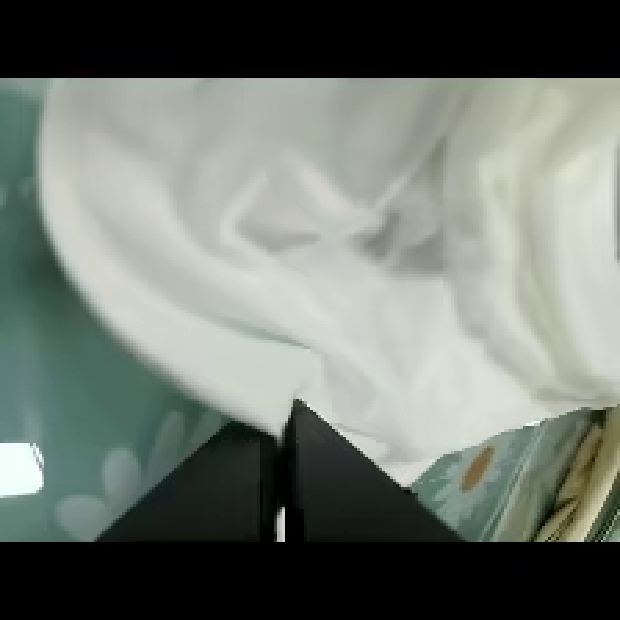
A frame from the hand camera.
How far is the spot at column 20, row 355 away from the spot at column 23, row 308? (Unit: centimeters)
1.3 centimeters
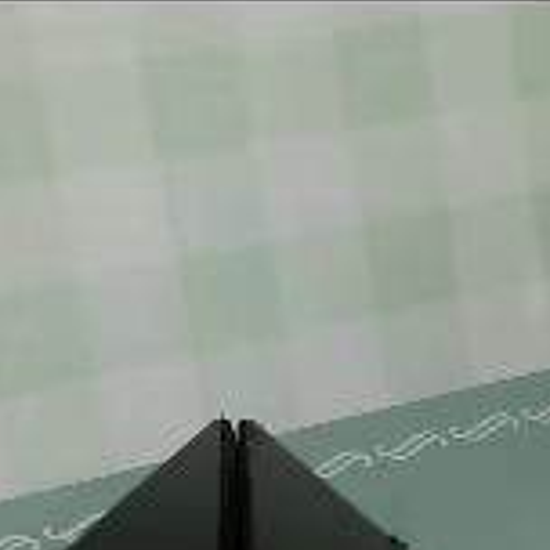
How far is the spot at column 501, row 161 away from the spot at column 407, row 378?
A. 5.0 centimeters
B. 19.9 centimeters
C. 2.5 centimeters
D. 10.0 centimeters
D. 10.0 centimeters
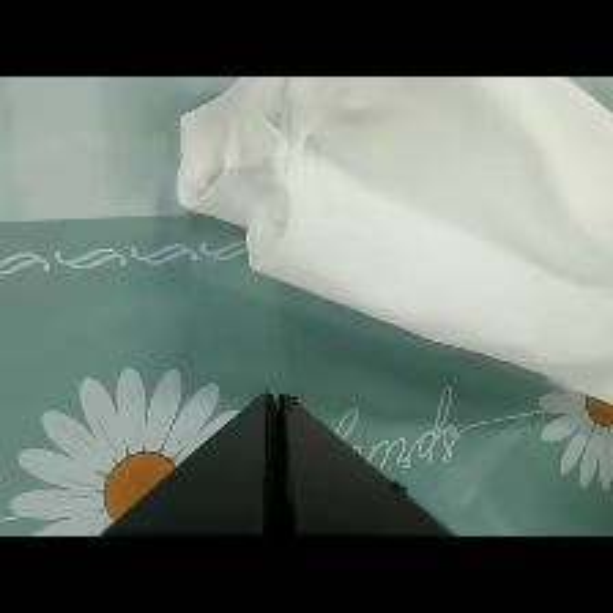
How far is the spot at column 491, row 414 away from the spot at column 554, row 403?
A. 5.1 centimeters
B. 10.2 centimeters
A. 5.1 centimeters
